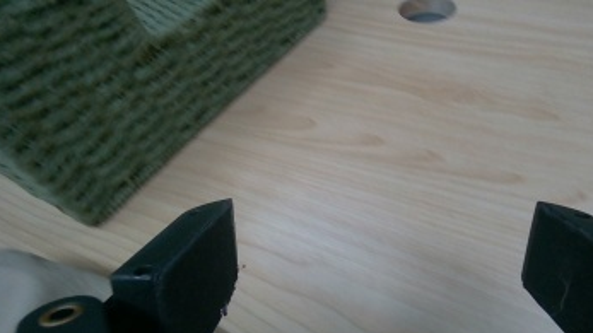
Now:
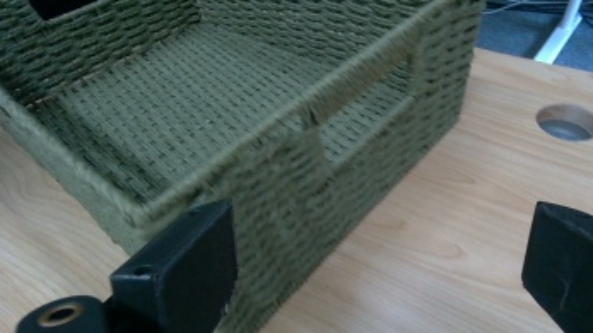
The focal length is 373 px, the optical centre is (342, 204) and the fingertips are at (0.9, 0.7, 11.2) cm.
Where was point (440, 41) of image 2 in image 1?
out of view
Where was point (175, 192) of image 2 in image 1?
out of view
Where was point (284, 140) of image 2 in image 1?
out of view
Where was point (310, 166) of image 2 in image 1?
[120, 27]
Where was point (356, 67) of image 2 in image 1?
out of view
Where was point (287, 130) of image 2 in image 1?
out of view
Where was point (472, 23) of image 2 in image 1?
out of view
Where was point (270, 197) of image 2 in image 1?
[75, 53]
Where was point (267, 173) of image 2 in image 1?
[57, 22]
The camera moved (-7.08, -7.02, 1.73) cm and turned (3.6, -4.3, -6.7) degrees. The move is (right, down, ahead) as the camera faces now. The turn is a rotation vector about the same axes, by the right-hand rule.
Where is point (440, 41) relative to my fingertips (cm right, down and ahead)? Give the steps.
Same point in image 1: out of view, so can't triangulate
Depth by eye: about 22.8 cm
Right of the camera = (x - centre x) * depth / focal length = (440 - 342) * 22.8 / 373 = 6.0 cm
Down from the camera = (y - centre y) * depth / focal length = (41 - 204) * 22.8 / 373 = -10.0 cm
Offset = (right, down, depth) - fingertips = (6.0, -10.0, 22.8) - (0.9, 0.7, 11.2) = (5.1, -10.7, 11.6) cm
If I closed now, would that point be between the fingertips? no
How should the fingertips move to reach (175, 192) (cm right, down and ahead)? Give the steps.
Same point in image 1: out of view, so can't triangulate
Depth by eye: about 12.8 cm
Right of the camera = (x - centre x) * depth / focal length = (175 - 342) * 12.8 / 373 = -5.7 cm
Down from the camera = (y - centre y) * depth / focal length = (192 - 204) * 12.8 / 373 = -0.4 cm
Offset = (right, down, depth) - fingertips = (-5.7, -0.4, 12.8) - (0.9, 0.7, 11.2) = (-6.6, -1.1, 1.6) cm
If I closed now, would that point be between the fingertips? no
